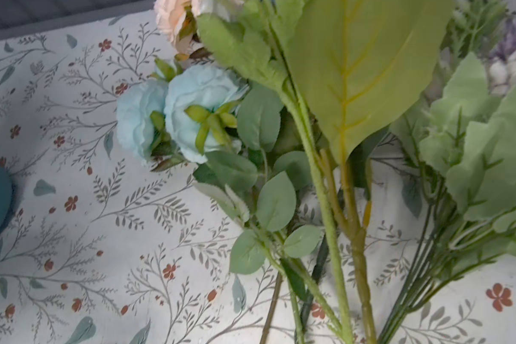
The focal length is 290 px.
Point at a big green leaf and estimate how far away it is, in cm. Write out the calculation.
Position in the image: (363, 48)
Endpoints: (299, 22), (430, 78)
Apparent span = sqrt((430 - 299)**2 + (78 - 22)**2) = 142 px
Real span ~ 8.5 cm
Distance from the camera = focal length * real span / apparent span = 290 * 8.5 / 142 = 17.4 cm
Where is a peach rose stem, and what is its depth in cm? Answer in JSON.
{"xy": [263, 342], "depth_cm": 22.3}
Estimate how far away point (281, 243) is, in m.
0.21
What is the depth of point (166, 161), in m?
0.27
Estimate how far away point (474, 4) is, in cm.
16.0
